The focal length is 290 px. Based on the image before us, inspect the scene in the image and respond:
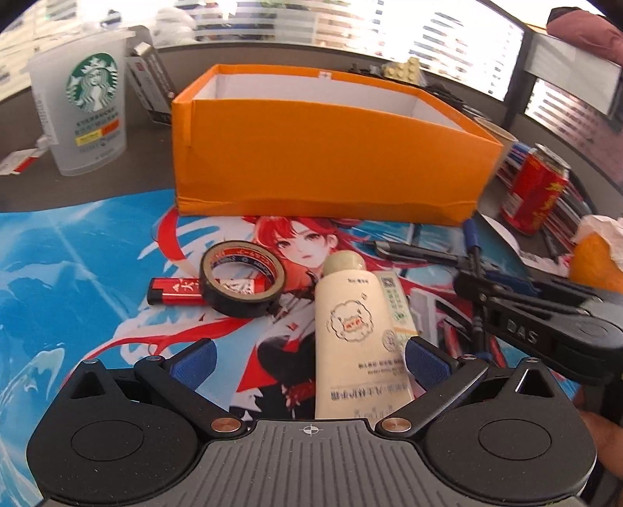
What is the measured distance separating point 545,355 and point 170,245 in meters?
0.259

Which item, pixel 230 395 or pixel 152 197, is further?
pixel 152 197

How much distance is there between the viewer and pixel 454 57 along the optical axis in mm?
415

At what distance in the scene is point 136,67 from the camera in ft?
0.882

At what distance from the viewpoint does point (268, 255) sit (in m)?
0.195

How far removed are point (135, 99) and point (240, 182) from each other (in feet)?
1.158

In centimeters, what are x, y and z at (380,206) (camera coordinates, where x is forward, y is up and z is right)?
(25.4, 5.7, 6.1)

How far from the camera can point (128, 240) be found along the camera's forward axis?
21.0 centimetres

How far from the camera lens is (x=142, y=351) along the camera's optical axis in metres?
0.151

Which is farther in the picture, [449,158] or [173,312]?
[449,158]

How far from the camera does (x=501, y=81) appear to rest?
1.487ft

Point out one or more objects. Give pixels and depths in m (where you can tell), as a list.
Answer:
- printed mat (58, 272)
- red lighter (175, 291): 0.172 m
- black tape roll (241, 281): 0.188 m
- orange box (323, 155): 0.209 m
- cream tube (358, 324): 0.152 m

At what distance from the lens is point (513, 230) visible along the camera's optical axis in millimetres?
317

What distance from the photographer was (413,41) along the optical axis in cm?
39.0

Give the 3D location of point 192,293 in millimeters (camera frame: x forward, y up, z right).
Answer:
(173, -15, -76)

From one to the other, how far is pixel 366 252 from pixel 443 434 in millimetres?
194

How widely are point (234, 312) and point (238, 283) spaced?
0.024m

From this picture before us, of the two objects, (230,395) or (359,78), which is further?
(359,78)
